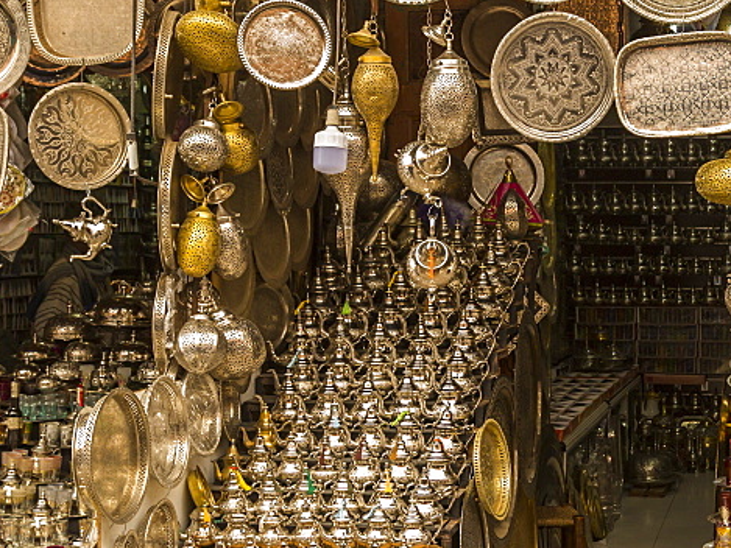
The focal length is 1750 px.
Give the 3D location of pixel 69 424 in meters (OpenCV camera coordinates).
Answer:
(-1.09, 0.56, 6.54)

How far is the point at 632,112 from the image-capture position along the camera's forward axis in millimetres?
5237

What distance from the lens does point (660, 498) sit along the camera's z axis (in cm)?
1096

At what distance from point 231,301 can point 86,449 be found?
1261 millimetres

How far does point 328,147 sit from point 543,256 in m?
3.52

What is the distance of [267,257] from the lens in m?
6.56

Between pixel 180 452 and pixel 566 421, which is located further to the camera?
pixel 566 421

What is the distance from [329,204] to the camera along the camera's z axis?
24.0 ft

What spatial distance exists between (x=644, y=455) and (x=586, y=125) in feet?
20.7

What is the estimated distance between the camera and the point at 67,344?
737 cm

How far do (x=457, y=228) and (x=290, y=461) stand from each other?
1701 millimetres

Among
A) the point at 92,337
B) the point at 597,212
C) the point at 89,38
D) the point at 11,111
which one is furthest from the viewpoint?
the point at 597,212

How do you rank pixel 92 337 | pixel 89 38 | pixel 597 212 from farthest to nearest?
pixel 597 212 → pixel 92 337 → pixel 89 38

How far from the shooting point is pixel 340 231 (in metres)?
6.95

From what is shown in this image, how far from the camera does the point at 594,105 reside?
5317mm

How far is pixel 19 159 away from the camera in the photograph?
235 inches

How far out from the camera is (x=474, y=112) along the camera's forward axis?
5.59 m

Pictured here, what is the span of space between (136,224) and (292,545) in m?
4.89

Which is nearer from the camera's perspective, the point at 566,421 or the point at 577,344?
the point at 566,421

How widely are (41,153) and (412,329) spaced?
186 cm

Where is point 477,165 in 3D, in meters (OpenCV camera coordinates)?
(0.51, -0.49, 7.99)

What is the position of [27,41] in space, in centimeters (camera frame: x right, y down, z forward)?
(-100, -69, 534)

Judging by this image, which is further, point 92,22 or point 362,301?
point 362,301
